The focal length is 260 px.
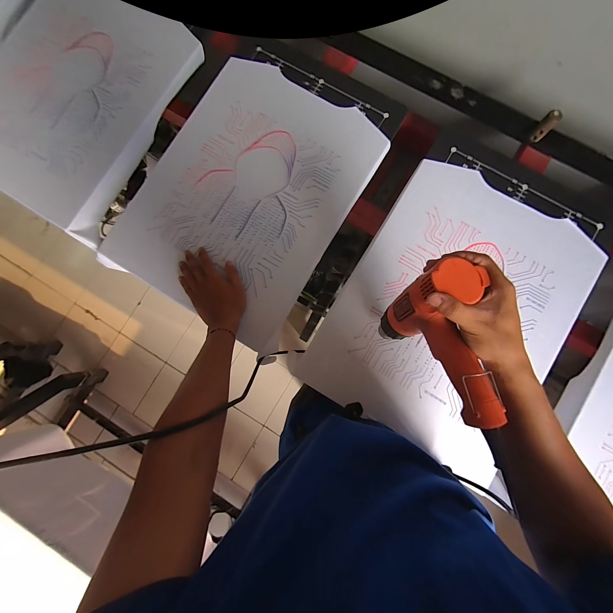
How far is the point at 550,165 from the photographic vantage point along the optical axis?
1.820ft

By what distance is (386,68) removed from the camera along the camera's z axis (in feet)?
1.88

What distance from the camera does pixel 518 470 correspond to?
0.30 m

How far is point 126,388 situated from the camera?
1484mm

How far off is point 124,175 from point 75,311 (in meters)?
1.35

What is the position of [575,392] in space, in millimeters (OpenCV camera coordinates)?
(525, 168, 515)

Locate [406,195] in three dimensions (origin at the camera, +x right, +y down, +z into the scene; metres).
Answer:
(0.202, -0.224, 0.532)

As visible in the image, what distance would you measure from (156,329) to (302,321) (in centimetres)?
85.1

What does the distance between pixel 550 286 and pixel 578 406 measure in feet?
0.76

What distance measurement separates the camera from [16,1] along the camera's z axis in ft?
2.12

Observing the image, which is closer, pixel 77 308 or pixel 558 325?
pixel 558 325

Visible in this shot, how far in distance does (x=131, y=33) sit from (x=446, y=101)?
69.8 centimetres

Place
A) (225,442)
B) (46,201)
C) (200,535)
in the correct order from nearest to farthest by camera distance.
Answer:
(200,535) → (46,201) → (225,442)

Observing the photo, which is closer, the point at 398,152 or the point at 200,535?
the point at 200,535

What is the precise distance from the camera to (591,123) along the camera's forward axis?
0.65 metres

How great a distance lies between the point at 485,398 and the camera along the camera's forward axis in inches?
10.85

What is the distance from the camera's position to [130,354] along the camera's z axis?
58.74 inches

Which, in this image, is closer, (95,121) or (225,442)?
(95,121)

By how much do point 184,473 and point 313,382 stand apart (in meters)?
0.27

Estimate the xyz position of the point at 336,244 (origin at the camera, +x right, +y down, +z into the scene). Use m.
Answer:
(0.084, -0.175, 0.740)

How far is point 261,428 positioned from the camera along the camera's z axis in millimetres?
1397

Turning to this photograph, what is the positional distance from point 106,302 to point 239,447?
1.11m

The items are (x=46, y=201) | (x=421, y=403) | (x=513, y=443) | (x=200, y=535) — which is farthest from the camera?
(x=46, y=201)
